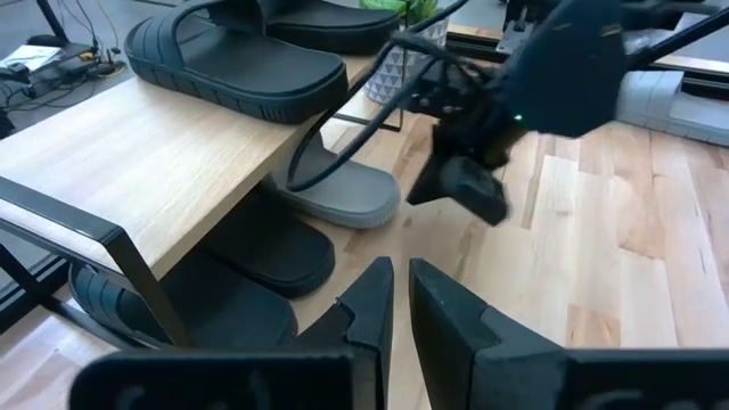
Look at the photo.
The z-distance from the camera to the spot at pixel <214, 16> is 376 mm.
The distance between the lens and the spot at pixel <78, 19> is 2947 mm.
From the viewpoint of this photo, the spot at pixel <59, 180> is 239 mm away.
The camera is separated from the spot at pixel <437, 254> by 364 mm.
